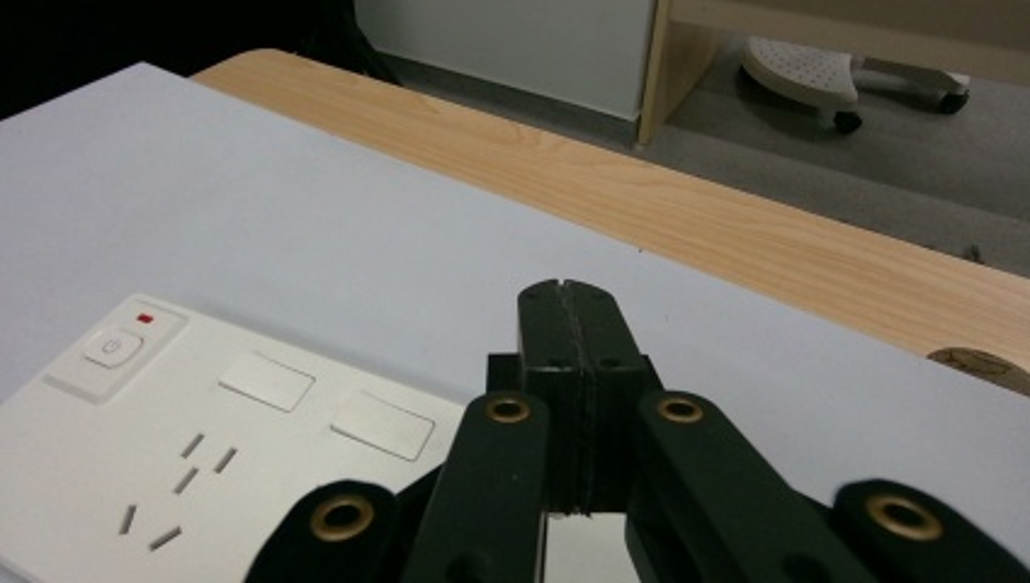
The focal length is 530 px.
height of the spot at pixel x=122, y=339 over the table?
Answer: 2.8 cm.
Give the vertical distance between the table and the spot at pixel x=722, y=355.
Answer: 0.0 cm.
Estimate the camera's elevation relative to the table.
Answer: 16.9 cm.
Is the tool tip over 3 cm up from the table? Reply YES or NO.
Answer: YES.
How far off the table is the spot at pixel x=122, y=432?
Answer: 2.6 cm.
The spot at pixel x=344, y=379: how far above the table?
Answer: 2.6 cm.
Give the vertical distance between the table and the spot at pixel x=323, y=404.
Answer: 2.6 cm.
